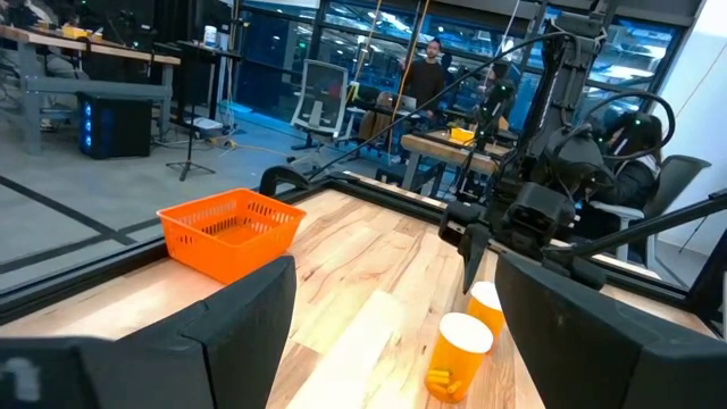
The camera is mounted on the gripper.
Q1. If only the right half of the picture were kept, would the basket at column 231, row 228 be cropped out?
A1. yes

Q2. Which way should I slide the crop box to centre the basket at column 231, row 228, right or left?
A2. left

